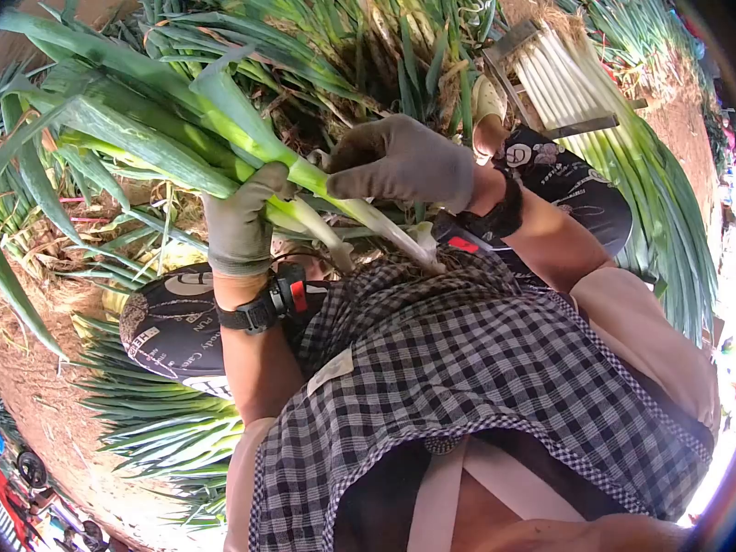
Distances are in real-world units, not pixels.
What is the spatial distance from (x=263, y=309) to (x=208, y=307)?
0.090 meters

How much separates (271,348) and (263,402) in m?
0.071

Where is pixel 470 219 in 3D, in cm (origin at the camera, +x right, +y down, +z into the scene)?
(10.3, -5.5, 26.5)

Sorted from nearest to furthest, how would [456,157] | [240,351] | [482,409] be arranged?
[482,409] → [456,157] → [240,351]

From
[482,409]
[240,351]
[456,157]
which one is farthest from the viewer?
[240,351]

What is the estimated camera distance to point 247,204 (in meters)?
0.209

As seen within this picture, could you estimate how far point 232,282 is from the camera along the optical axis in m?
0.250

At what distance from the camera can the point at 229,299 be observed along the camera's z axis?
0.256 metres

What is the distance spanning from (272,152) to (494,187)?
0.616 feet

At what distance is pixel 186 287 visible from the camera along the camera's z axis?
11.57 inches

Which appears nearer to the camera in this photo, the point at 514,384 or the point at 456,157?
the point at 514,384

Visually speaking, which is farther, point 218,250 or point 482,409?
point 218,250

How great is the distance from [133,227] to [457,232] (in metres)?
0.850

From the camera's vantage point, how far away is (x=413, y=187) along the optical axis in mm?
216

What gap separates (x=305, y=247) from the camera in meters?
0.645

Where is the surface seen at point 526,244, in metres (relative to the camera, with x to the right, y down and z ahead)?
(0.164, -0.032, 0.258)

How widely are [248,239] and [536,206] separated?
10.58 inches

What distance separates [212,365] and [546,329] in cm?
35.5

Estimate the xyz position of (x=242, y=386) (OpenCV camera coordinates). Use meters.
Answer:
(-0.143, 0.130, 0.287)

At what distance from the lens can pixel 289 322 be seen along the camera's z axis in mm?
321

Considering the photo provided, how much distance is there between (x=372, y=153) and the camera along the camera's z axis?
0.753 feet

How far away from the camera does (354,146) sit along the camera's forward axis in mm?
228
